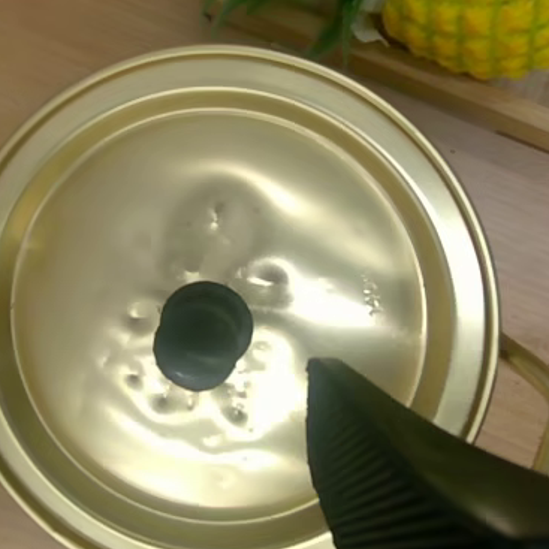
Measured across, the black knob comes to 2.5 centimeters.
The depth at the black knob is 15.4 centimeters.
